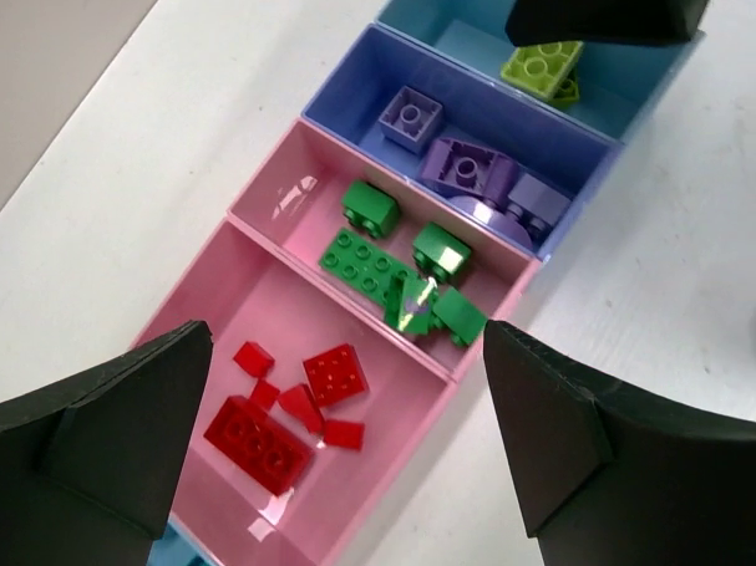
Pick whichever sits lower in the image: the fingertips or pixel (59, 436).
In the image, pixel (59, 436) appears lower than the fingertips.
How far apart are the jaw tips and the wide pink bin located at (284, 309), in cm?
approx 20 cm
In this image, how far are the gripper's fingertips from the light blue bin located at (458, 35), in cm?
It measures 30 cm.
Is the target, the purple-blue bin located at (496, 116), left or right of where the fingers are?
Right, that's it.
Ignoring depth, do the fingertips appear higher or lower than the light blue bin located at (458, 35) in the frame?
In the frame, the fingertips appear lower than the light blue bin located at (458, 35).
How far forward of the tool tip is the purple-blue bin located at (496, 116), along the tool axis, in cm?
18 cm more.
